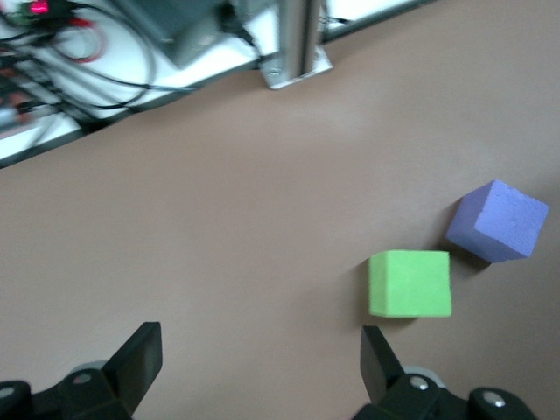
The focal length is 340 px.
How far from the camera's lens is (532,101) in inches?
16.81

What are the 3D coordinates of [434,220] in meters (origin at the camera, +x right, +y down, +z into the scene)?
(0.175, 0.007, 0.390)

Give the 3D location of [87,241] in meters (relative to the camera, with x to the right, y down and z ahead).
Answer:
(-0.223, 0.031, 0.383)

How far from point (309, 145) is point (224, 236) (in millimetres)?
149

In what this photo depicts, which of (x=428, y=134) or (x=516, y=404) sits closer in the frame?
(x=516, y=404)

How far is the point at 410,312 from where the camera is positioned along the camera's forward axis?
308 mm

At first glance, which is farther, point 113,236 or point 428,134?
point 428,134

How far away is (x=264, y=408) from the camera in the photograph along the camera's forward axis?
343mm

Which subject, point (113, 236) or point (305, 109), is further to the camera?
point (305, 109)

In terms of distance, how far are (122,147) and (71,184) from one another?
0.073 m

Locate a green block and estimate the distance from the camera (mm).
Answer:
[410, 283], 315 mm

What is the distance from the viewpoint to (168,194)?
0.397 metres

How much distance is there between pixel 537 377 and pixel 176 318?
38.4 centimetres

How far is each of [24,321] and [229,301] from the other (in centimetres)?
22.3

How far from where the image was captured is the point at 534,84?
0.433 m

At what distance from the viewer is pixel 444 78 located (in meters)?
0.435

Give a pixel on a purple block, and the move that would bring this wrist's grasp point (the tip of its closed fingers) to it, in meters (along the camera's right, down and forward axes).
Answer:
(497, 221), offset (0.221, -0.054, 0.166)

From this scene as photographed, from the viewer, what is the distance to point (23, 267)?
0.376 m

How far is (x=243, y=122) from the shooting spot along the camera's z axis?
41.9cm
